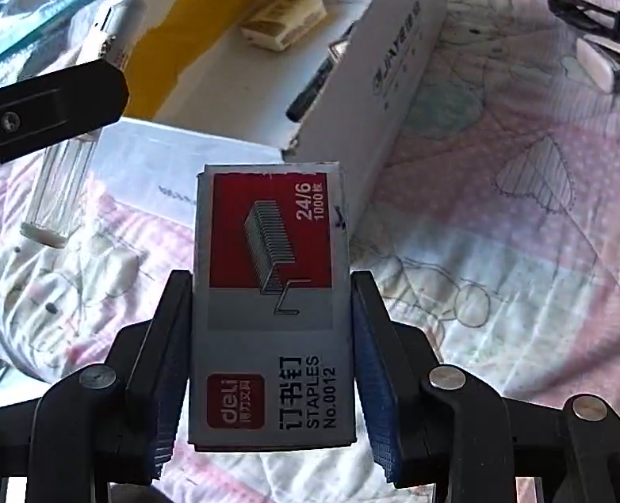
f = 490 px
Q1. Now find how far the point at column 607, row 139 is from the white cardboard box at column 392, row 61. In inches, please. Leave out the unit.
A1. 7.1

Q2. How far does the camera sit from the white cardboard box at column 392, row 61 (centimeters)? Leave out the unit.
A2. 32.1

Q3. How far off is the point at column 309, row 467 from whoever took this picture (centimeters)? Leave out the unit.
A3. 26.4

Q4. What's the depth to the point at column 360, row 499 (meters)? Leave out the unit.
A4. 0.248

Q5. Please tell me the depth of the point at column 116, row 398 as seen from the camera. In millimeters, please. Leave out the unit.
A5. 76

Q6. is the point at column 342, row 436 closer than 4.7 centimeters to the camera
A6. no

